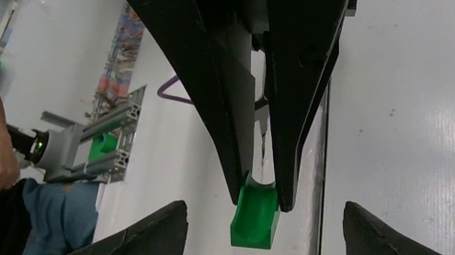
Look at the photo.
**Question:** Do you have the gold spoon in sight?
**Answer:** no

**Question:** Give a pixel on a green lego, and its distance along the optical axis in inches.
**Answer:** (253, 215), 5.7 inches

